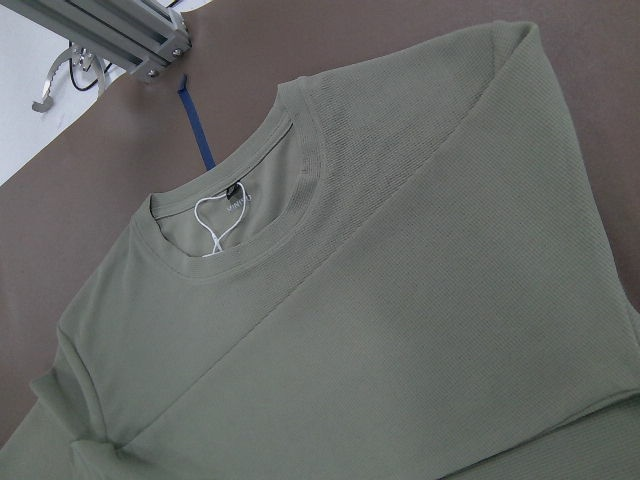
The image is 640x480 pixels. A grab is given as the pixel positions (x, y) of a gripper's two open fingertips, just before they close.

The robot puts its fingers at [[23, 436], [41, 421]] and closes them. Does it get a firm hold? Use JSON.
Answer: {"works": false, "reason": "misses"}

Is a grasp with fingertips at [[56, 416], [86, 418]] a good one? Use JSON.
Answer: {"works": false, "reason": "slips"}

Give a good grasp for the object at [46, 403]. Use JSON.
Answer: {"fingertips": [[44, 411], [63, 393]]}

